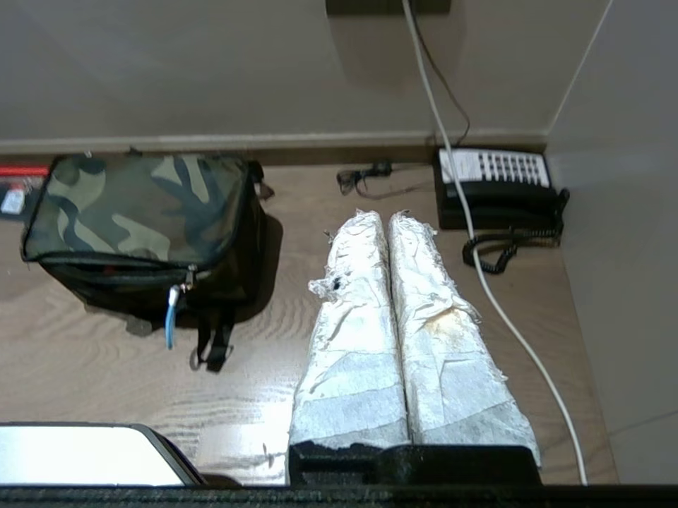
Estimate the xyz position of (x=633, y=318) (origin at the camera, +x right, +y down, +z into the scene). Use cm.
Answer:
(38.8, 8.5, 59.0)

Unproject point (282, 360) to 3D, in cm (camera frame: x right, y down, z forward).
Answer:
(-9.0, 17.3, 73.5)

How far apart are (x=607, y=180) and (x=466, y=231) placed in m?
0.250

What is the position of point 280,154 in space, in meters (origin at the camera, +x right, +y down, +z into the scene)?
(-0.115, -0.196, 0.903)

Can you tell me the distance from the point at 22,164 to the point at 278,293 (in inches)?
24.27

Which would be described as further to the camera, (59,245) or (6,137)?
(6,137)

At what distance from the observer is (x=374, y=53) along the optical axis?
710 mm

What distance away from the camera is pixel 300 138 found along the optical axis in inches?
34.46

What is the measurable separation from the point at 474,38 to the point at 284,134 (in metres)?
0.373

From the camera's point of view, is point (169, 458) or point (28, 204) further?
point (28, 204)

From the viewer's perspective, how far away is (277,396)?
0.710 meters

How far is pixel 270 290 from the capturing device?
79.7 cm

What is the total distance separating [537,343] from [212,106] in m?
0.685

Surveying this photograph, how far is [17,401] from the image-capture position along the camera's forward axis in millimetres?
722

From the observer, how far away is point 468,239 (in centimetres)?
82.9

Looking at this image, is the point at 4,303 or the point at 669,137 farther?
the point at 4,303

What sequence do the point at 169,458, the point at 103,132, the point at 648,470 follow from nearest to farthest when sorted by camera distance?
the point at 169,458 → the point at 648,470 → the point at 103,132

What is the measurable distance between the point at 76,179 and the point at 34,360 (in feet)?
1.030

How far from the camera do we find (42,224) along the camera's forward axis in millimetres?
663

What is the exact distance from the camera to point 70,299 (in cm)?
81.0

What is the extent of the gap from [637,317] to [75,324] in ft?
2.839

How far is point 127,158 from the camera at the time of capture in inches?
28.23

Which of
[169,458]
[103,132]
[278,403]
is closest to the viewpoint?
[169,458]
